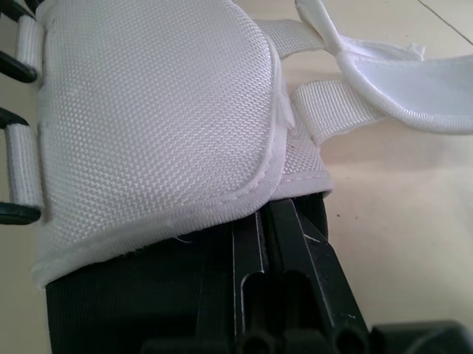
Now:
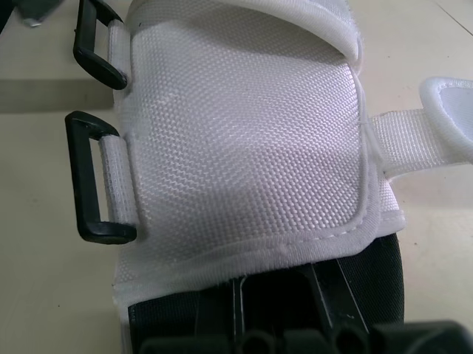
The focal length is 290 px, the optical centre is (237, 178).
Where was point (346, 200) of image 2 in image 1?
[244, 167]
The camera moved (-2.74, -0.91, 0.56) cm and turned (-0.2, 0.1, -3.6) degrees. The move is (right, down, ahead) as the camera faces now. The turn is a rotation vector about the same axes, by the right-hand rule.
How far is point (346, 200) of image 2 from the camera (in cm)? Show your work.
Same point in image 1: (244, 167)
Lens distortion: small
Corrected for the turn = (244, 167) rotated by (0.2, -0.1, 3.6) degrees = (244, 166)
Disparity in x = 244 − 346 = -102 px
Pixels from centre = 244 − 237 = 7 px
Depth = (focal length × move right − pixels from centre × move ahead) ÷ disparity = (290 × (-2.74) − 7 × 0.56) ÷ (-102) = (-794.6 − 3.92) ÷ (-102) = -798.52 ÷ (-102) = 7.8 cm
